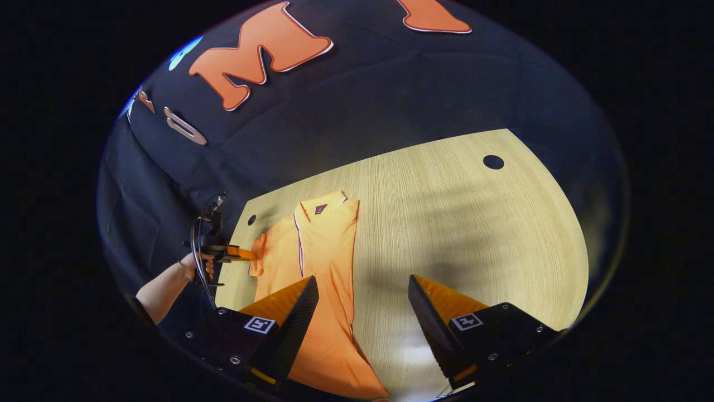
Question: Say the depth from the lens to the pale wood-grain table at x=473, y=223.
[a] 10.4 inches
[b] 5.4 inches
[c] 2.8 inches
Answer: a

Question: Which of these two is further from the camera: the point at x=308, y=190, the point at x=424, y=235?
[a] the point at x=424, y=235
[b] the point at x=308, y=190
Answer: b

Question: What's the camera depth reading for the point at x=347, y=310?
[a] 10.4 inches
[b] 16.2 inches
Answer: a

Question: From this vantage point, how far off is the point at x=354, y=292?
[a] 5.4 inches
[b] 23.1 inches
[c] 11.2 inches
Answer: c

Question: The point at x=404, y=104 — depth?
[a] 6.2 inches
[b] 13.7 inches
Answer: b

